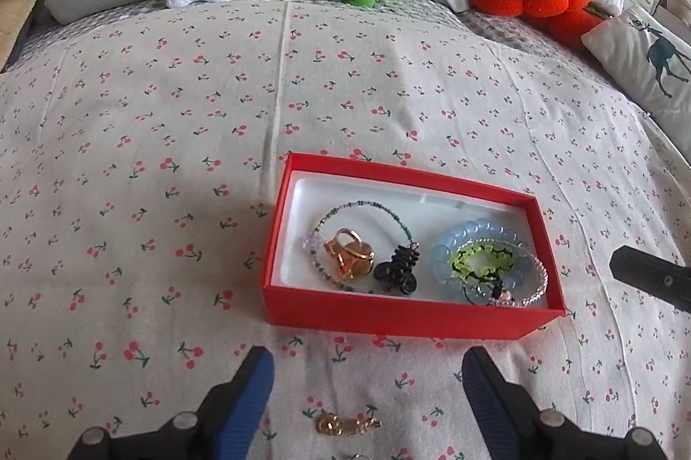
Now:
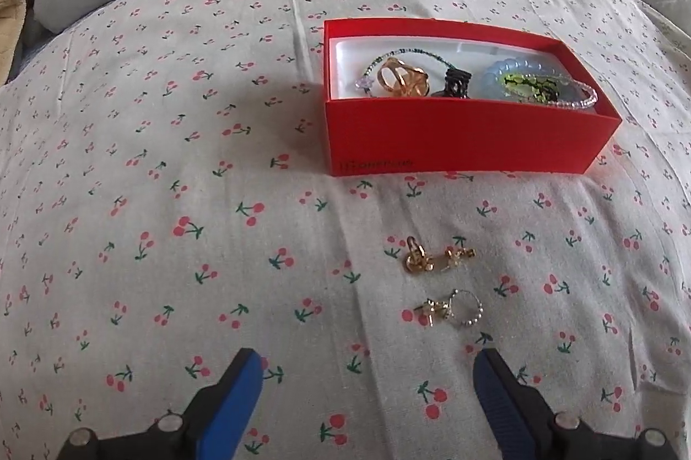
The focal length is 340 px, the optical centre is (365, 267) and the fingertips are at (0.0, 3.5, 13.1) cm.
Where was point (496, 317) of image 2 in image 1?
out of view
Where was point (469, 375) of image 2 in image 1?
out of view
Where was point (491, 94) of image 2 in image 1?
[436, 275]
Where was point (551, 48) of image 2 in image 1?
[522, 203]
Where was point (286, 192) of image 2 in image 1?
[224, 339]
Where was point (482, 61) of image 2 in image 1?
[444, 216]
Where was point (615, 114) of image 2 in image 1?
[561, 302]
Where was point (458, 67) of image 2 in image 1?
[411, 238]
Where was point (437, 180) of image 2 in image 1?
[364, 347]
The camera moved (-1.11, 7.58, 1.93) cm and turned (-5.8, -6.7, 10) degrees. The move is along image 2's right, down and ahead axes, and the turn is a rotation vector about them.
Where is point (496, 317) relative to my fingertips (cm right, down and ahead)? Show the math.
Same point in image 1: out of view, so can't triangulate
Depth ≈ 15.6 cm
Right of the camera ≈ 6.4 cm
Down from the camera ≈ 2.4 cm
Offset = (right, down, depth) − fingertips = (6.4, 2.4, 15.6) − (0.0, 3.5, 13.1) = (6.4, -1.1, 2.5) cm
Between the fingers? no
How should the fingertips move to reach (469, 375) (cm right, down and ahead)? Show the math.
Same point in image 1: out of view, so can't triangulate
Depth ≈ 14.4 cm
Right of the camera ≈ 4.7 cm
Down from the camera ≈ 4.9 cm
Offset = (right, down, depth) − fingertips = (4.7, 4.9, 14.4) − (0.0, 3.5, 13.1) = (4.7, 1.4, 1.3) cm
Between the fingers? maybe
